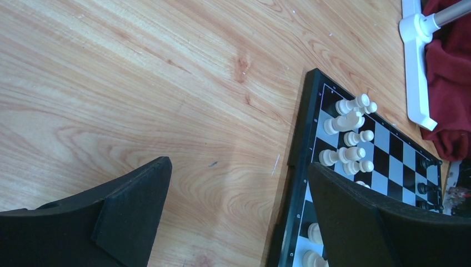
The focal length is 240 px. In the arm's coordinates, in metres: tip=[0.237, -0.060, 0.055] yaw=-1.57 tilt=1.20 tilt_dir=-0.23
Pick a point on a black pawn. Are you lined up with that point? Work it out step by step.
Black pawn: at (424, 188)
Where the gripper would land, going straight down: (207, 173)
Offset right in the image ≈ 0.306 m
Offset up in the image ≈ -0.001 m
Image right, in the arm's axes = (cos(yaw), sin(yaw)) = (cos(-1.57), sin(-1.57)) = (0.001, -1.000)
Image up, in the arm's axes = (-sin(yaw), cos(yaw)) = (1.000, 0.001)
Move = offset right · image right + offset up · image up = 0.306 · (0.001, -1.000) + (-0.001) · (1.000, 0.001) = (-0.001, -0.306) m
Target = tip + move = (0.237, -0.060) + (-0.001, -0.306) = (0.236, -0.366) m
Distance to move = √((-0.001)² + (-0.306)²) = 0.306 m
Lined up (within 0.02 m)? 0.306 ≥ 0.02, so no
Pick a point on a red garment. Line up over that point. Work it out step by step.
Red garment: at (455, 66)
Where the gripper would land, going straight down: (207, 173)
Offset right in the image ≈ 0.370 m
Offset up in the image ≈ 0.182 m
Image right, in the arm's axes = (cos(yaw), sin(yaw)) = (cos(-1.57), sin(-1.57)) = (0.001, -1.000)
Image up, in the arm's axes = (-sin(yaw), cos(yaw)) = (1.000, 0.001)
Move = offset right · image right + offset up · image up = 0.370 · (0.001, -1.000) + 0.182 · (1.000, 0.001) = (0.182, -0.370) m
Target = tip + move = (0.237, -0.060) + (0.182, -0.370) = (0.419, -0.430) m
Distance to move = √(0.182² + (-0.370)²) = 0.412 m
Already lined up (within 0.02 m)? 0.412 ≥ 0.02, so no
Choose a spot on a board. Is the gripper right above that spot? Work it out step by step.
Board: at (396, 155)
Where the gripper would land, going straight down: (207, 173)
Offset right in the image ≈ 0.255 m
Offset up in the image ≈ 0.039 m
Image right, in the arm's axes = (cos(yaw), sin(yaw)) = (cos(-1.57), sin(-1.57)) = (0.001, -1.000)
Image up, in the arm's axes = (-sin(yaw), cos(yaw)) = (1.000, 0.001)
Move = offset right · image right + offset up · image up = 0.255 · (0.001, -1.000) + 0.039 · (1.000, 0.001) = (0.039, -0.255) m
Target = tip + move = (0.237, -0.060) + (0.039, -0.255) = (0.276, -0.315) m
Distance to move = √(0.039² + (-0.255)²) = 0.258 m
Lined up (within 0.02 m)? 0.258 ≥ 0.02, so no
